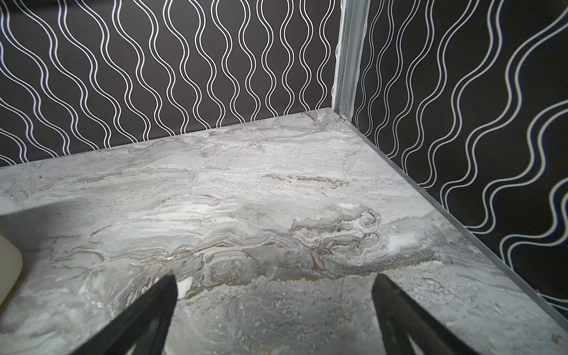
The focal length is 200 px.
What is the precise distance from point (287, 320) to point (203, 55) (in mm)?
429

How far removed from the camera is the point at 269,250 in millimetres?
214

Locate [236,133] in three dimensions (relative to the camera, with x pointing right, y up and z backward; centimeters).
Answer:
(-7.7, 7.5, -40.9)

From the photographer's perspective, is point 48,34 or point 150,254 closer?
point 150,254

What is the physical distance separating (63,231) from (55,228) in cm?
1.6

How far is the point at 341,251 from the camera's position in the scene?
0.21 meters

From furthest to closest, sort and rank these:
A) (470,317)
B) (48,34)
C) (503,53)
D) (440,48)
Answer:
(48,34), (440,48), (503,53), (470,317)

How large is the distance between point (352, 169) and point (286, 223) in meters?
0.13

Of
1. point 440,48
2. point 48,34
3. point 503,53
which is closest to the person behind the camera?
point 503,53

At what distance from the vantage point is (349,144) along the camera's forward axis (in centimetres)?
34.5

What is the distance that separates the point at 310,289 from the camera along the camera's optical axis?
0.18 m

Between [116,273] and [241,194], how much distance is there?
0.16 m

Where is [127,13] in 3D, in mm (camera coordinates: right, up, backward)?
(-249, 255, -339)

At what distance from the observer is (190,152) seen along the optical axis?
1.204ft

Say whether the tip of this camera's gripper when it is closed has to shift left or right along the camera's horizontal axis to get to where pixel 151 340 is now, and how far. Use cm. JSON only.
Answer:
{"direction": "left", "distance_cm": 4.8}

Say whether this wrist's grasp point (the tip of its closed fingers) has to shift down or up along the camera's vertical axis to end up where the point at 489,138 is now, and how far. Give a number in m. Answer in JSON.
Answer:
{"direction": "up", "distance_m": 0.085}

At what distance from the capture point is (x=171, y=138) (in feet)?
1.36

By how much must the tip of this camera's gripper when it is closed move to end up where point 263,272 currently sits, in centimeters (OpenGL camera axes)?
(-1.0, -4.2, -10.3)

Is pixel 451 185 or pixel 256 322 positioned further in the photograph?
pixel 451 185

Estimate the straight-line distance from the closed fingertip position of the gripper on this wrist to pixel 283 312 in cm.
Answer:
10.0

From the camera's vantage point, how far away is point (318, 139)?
1.200 feet

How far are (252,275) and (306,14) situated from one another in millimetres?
444

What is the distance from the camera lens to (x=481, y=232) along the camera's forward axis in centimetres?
23.9

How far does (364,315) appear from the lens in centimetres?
16.5

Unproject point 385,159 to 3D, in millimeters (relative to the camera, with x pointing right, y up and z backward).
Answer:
(174, 19, -309)

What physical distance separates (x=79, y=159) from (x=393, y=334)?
52.4cm
